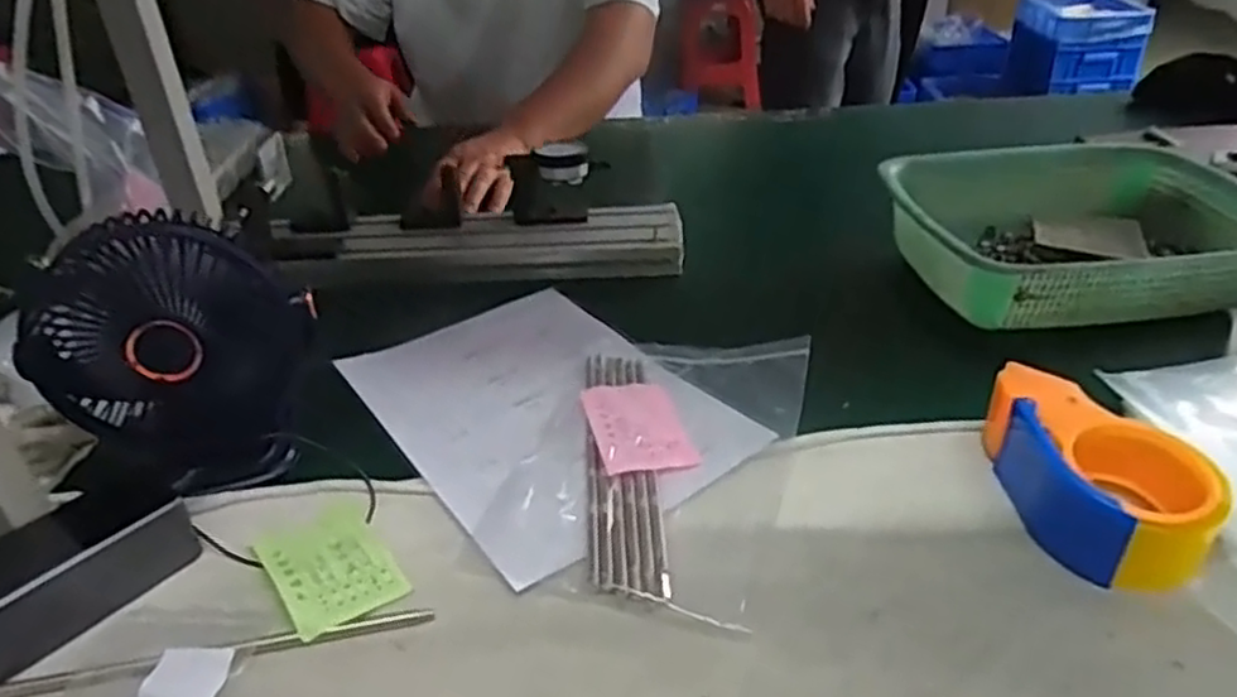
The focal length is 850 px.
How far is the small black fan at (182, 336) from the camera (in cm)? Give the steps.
Edges: (13, 344), (313, 344)
Physical size ≈ 19.1 cm
Apparent size = 313 - 13 = 300 px
Depth = focal length * physical size / apparent size = 850 * 19.1 / 300 = 54.1 cm
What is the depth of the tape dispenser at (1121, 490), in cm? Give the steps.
Edges: (982, 430), (1210, 550)
Physical size ≈ 15.2 cm
Apparent size = sqrt((1210 - 982)^2 + (550 - 430)^2) = 258 px
Depth = focal length * physical size / apparent size = 850 * 15.2 / 258 = 50.1 cm
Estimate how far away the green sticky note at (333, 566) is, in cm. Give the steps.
Edges: (281, 601), (387, 549)
Physical size ≈ 7.0 cm
Apparent size = sqrt((387 - 281)^2 + (601 - 549)^2) = 118 px
Depth = focal length * physical size / apparent size = 850 * 7.0 / 118 = 50.4 cm
